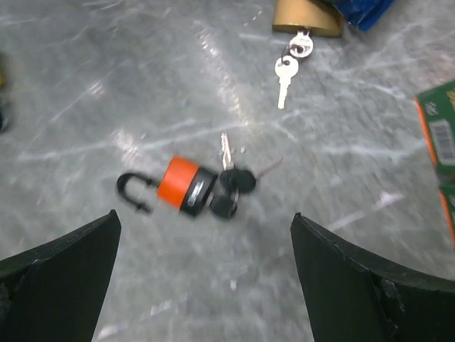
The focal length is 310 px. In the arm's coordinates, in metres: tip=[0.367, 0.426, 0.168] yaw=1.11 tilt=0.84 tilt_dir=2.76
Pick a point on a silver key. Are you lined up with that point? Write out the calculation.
Silver key: pixel (300, 46)
Where the gripper would land if it went straight down: (221, 200)
Gap right in the picture ≈ 0.066 m
Gap up in the picture ≈ 0.132 m
Picture right, in the arm's axes = (cos(yaw), sin(yaw)) = (cos(1.11), sin(1.11)) = (0.445, 0.896)
Picture up, in the arm's axes = (-sin(yaw), cos(yaw)) = (-0.896, 0.445)
Move = gap right × picture right + gap up × picture up = 0.066 × (0.445, 0.896) + 0.132 × (-0.896, 0.445) = (-0.089, 0.118) m
Goal = tip + move = (0.367, 0.426) + (-0.089, 0.118) = (0.278, 0.544) m
Distance to move = √((-0.089)² + 0.118²) = 0.148 m
Lined up (within 0.02 m)? 0.148 ≥ 0.02, so no
